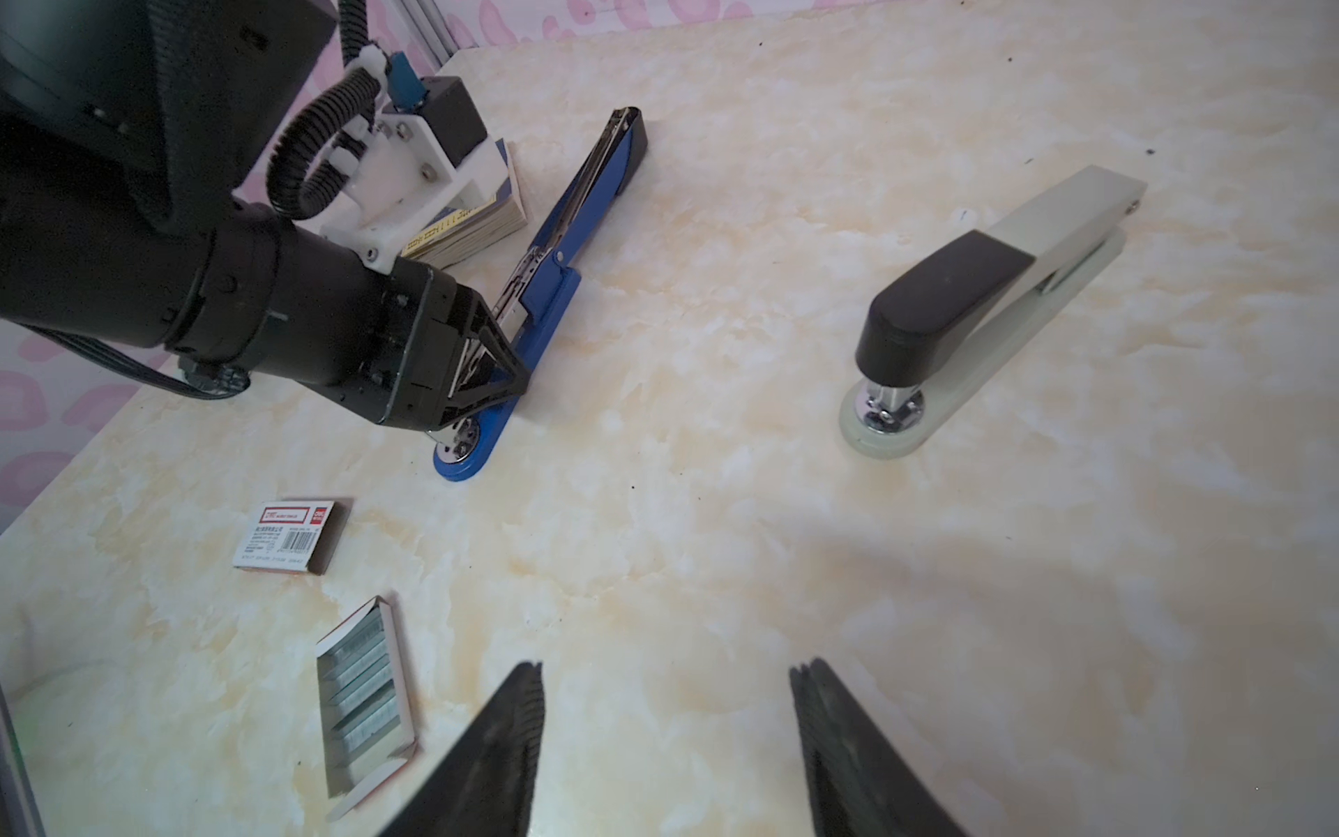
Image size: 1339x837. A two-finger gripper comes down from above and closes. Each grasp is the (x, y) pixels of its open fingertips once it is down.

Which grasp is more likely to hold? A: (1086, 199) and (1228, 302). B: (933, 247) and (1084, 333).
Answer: B

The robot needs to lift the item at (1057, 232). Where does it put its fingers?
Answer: [[905, 260], [1105, 319]]

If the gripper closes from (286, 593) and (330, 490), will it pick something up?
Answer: Yes

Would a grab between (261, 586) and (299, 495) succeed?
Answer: Yes

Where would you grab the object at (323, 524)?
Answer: [[271, 594], [315, 490]]

